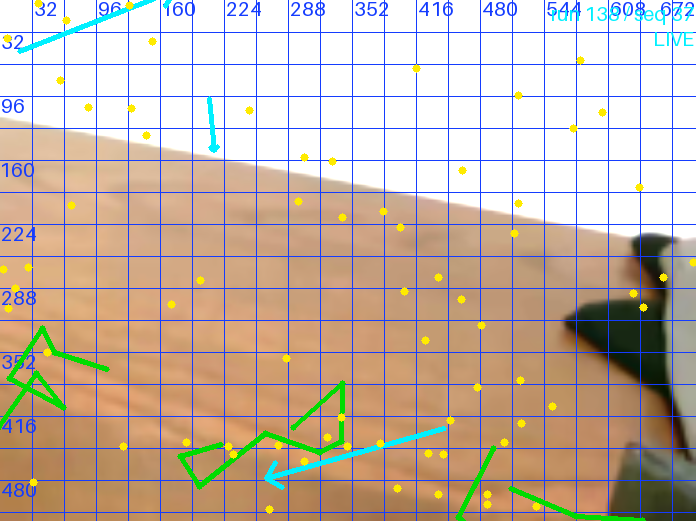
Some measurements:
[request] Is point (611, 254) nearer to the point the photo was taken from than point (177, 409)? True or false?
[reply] False.
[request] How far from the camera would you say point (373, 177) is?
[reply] 61.6 centimetres.
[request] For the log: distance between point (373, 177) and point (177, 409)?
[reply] 32.9 centimetres.
